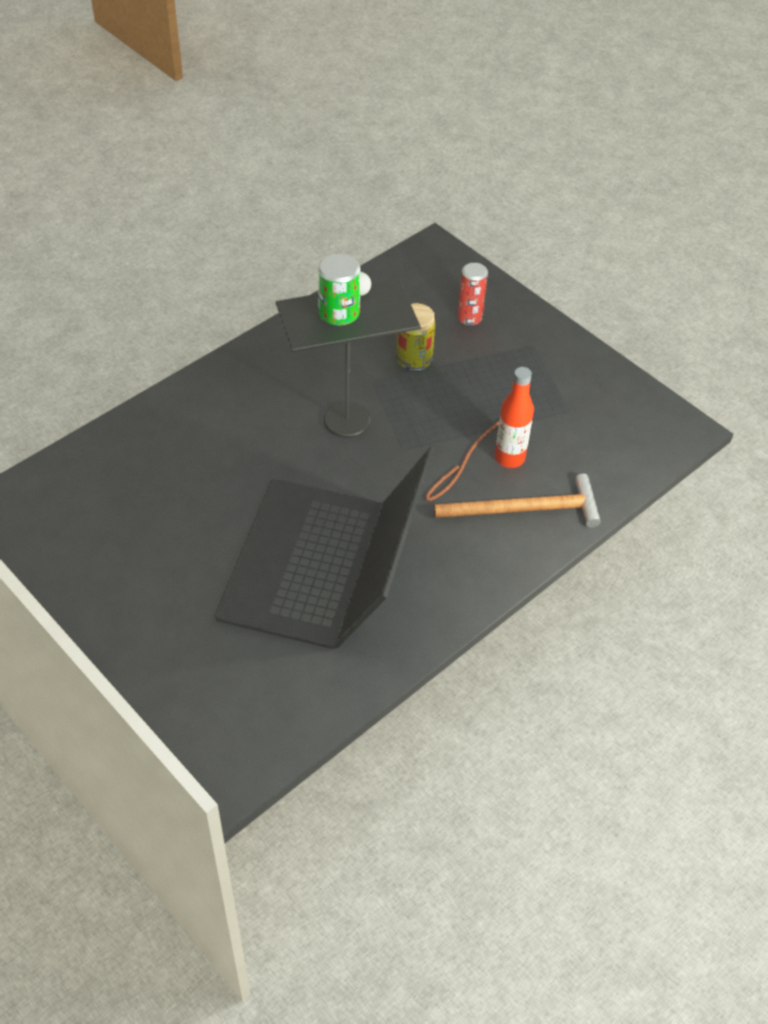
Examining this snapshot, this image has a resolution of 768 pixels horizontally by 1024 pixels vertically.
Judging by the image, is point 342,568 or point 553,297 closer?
point 342,568

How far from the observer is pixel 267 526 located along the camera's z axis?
2.345 metres

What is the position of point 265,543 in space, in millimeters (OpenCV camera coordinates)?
(-217, 58, 2320)

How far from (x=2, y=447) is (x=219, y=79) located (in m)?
1.813

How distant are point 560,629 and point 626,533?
360mm

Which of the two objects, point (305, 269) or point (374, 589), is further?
point (305, 269)

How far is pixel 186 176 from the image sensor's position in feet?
13.699

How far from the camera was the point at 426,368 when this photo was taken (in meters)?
2.627

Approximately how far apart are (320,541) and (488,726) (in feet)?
2.747

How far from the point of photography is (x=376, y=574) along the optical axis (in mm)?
2142

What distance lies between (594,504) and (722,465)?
120.0cm

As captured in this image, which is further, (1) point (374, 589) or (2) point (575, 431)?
(2) point (575, 431)

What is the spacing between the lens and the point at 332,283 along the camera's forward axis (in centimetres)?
220.2

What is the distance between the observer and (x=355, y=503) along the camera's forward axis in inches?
93.87

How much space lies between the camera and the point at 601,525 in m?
2.383

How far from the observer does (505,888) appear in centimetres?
269.7

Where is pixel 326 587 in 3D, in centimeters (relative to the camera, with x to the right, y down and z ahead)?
(-10.3, 13.5, 226.2)
